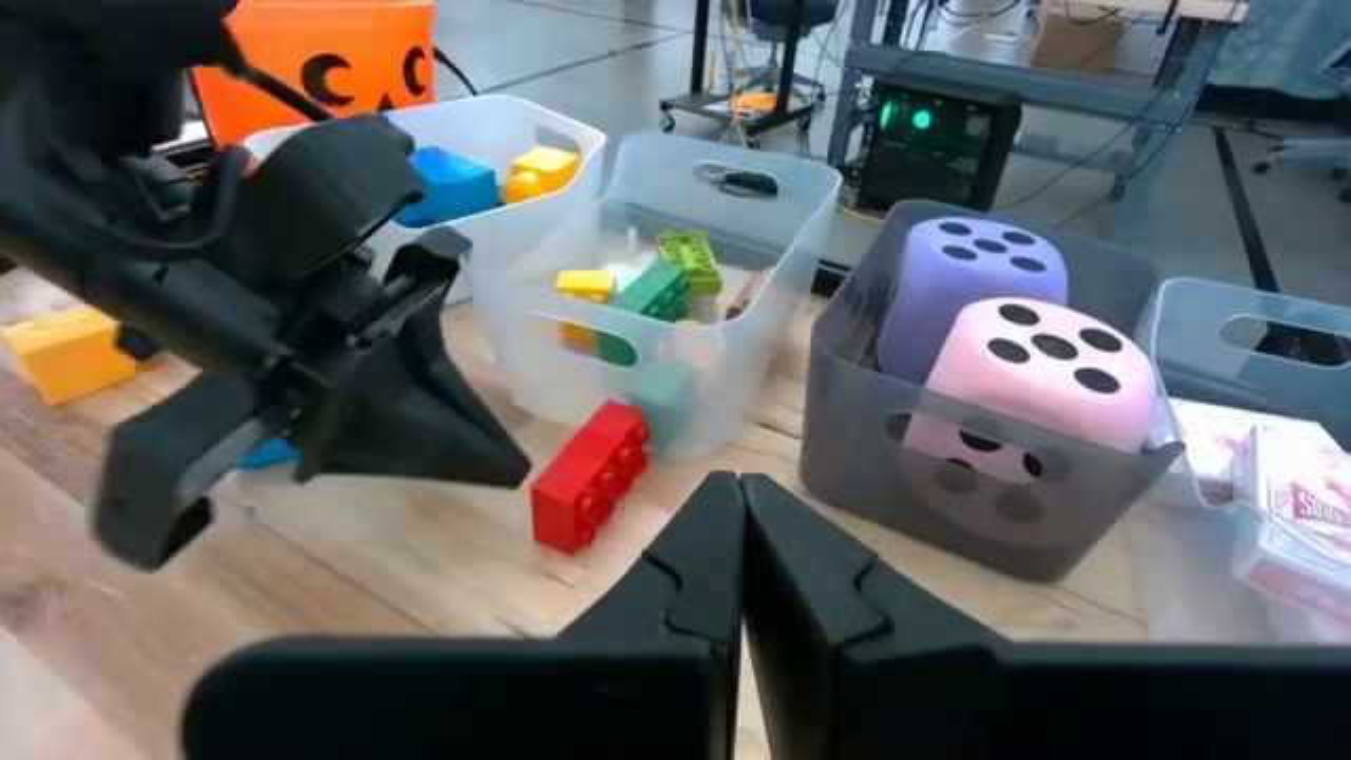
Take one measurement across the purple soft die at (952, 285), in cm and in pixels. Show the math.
Physical size ≈ 9.8 cm
Edge pixels: (884, 324), (1039, 237)
Size in pixels = √((1039 - 884)² + (324 - 237)²) = 178 px
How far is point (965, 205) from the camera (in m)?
2.77
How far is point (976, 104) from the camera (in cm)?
259.2
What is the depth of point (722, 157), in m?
0.46
